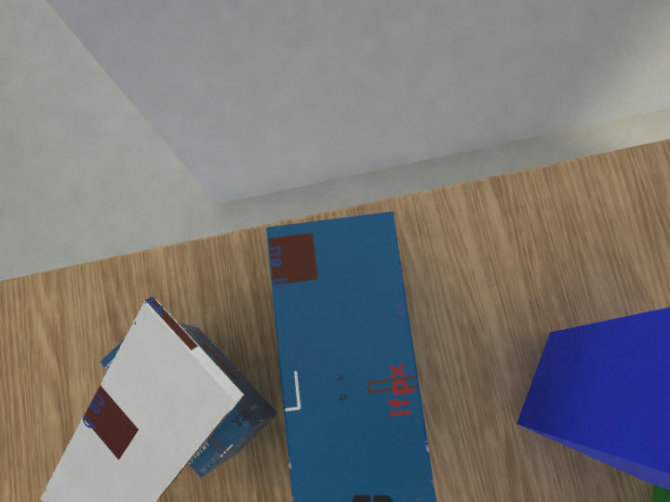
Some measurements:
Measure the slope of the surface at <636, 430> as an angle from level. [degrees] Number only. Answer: 90
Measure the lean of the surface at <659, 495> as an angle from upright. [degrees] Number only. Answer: 0
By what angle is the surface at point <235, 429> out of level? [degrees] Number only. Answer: 0
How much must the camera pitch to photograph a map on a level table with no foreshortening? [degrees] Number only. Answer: 12
